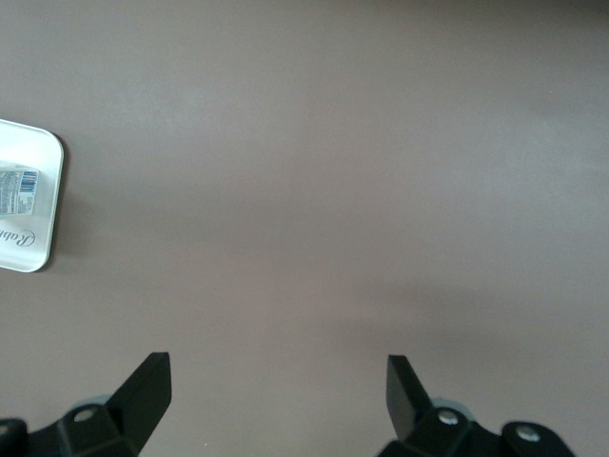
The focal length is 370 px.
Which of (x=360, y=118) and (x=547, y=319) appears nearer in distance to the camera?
(x=360, y=118)

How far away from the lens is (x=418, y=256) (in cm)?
57.3

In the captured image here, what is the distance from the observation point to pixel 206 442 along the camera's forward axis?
616mm

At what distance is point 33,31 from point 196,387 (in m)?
0.59

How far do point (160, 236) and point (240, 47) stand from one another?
1.006 ft

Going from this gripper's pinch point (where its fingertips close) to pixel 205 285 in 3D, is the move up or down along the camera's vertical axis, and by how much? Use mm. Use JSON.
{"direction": "down", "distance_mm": 27}

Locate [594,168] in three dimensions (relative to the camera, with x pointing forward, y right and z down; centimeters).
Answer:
(55.6, 43.8, -9.4)

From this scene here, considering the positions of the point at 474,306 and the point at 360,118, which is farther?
the point at 474,306

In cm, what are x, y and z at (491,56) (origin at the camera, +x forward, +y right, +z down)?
(53.3, 27.0, -25.3)

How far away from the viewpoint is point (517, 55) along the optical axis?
53.3 centimetres

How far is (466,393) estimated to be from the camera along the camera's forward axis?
1.980 ft

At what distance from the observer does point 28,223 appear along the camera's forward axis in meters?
0.56

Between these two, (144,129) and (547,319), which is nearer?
(144,129)

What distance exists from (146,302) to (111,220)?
138 millimetres

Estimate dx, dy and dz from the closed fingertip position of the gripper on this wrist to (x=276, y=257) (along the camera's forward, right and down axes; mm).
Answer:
(409, -37, -17)

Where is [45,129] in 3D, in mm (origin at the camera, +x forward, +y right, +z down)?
(545, -392, -151)

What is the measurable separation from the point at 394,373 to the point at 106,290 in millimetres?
569

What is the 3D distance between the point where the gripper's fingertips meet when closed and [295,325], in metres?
0.43

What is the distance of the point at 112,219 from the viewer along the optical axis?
564 millimetres

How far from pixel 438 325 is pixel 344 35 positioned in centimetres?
46.4

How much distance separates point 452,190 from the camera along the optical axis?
22.03 inches

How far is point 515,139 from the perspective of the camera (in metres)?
0.55

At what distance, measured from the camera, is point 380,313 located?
585 mm

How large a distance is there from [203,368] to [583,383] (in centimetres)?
62.6

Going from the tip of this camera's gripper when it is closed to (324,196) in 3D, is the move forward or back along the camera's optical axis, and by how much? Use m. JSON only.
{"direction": "forward", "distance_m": 0.397}
